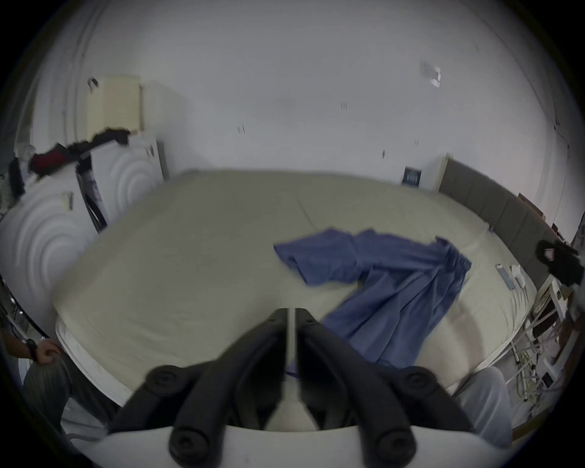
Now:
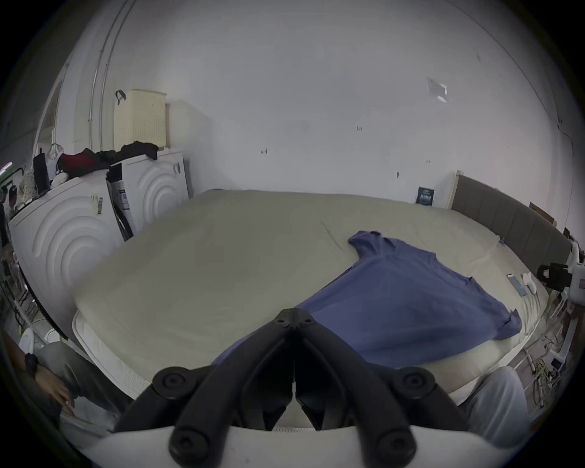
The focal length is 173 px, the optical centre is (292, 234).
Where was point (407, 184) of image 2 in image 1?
[393, 163]
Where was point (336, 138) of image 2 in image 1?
[319, 114]
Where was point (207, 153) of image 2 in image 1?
[181, 133]
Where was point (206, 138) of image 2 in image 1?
[180, 117]
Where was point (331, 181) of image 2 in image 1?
[313, 159]
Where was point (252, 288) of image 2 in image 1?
[215, 283]
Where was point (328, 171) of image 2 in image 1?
[309, 149]
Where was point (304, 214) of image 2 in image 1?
[281, 195]
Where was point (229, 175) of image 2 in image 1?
[204, 155]
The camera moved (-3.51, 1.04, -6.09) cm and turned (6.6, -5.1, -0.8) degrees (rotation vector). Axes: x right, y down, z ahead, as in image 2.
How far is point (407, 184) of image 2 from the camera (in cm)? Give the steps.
In image 1: (393, 163)
Lens distortion: too large to triangulate
Estimated depth ≈ 110.1 cm
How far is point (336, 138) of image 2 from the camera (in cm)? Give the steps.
In image 1: (319, 114)
Lens distortion: too large to triangulate
Estimated depth ≈ 101.3 cm
